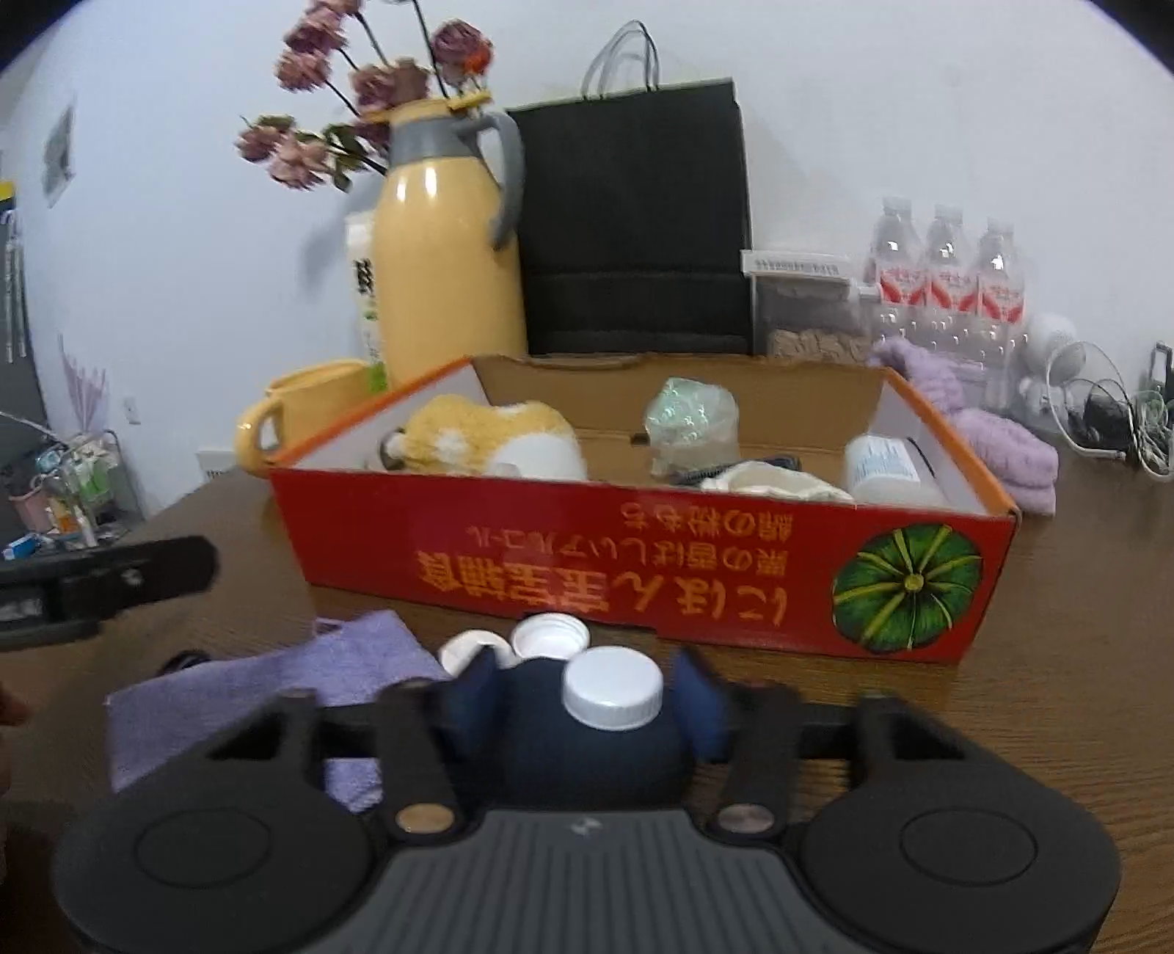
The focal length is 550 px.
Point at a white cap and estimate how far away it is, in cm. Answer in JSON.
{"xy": [611, 686], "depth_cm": 11.5}
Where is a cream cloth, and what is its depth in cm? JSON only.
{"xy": [770, 485], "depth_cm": 18.6}
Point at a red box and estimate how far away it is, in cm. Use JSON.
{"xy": [646, 564], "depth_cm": 19.9}
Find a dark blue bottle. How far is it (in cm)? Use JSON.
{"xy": [599, 755], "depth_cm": 10.6}
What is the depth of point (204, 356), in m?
0.926
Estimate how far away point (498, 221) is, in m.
0.393
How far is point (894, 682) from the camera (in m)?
0.183
